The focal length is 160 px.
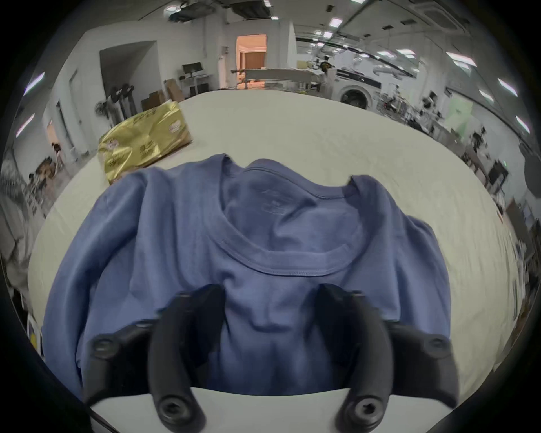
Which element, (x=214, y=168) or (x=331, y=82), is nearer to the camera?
(x=214, y=168)

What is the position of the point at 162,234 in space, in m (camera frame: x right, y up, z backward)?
(-0.117, -0.019, -0.147)

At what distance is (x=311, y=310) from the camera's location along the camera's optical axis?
13.1 centimetres

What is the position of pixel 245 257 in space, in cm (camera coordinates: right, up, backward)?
(-2.3, -3.8, -14.3)

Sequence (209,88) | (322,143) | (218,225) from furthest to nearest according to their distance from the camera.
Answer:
(209,88) → (322,143) → (218,225)

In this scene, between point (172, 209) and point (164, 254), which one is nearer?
point (164, 254)

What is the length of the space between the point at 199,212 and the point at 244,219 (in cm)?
6.3

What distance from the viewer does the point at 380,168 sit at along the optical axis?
221mm

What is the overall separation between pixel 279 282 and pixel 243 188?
94mm

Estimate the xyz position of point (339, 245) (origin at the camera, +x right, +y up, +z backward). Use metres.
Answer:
(0.070, -0.029, -0.152)

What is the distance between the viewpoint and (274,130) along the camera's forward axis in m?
0.277

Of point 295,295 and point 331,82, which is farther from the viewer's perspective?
point 331,82

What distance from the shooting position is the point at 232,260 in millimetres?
143

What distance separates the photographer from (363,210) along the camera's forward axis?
0.572 ft

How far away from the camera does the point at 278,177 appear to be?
0.148 metres

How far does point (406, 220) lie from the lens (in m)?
0.164

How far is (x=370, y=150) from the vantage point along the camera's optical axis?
10.28 inches

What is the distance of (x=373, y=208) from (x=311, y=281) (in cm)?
11.4

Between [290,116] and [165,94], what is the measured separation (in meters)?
5.422

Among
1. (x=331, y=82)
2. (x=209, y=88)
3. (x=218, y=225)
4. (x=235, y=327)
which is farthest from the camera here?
(x=209, y=88)

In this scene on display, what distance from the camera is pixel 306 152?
0.743 feet

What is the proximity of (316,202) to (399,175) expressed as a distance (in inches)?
7.98

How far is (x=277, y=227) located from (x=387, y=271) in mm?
120
